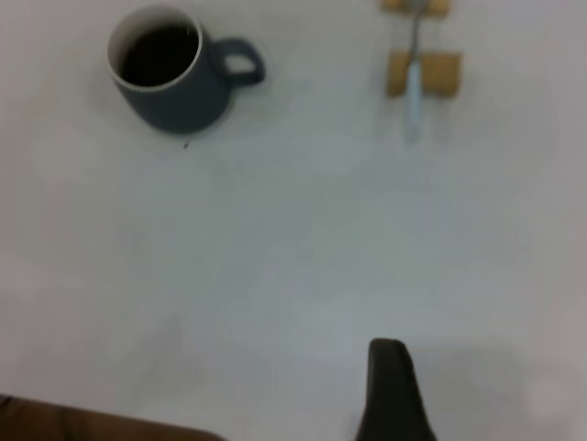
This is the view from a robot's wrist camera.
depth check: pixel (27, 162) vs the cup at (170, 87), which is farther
pixel (27, 162)
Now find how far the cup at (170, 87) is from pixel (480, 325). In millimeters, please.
318 mm
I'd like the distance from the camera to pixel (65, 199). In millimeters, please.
527 mm
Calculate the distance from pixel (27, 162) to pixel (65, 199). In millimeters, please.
56 mm
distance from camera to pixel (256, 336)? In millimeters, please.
481 mm
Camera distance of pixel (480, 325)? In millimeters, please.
462 mm
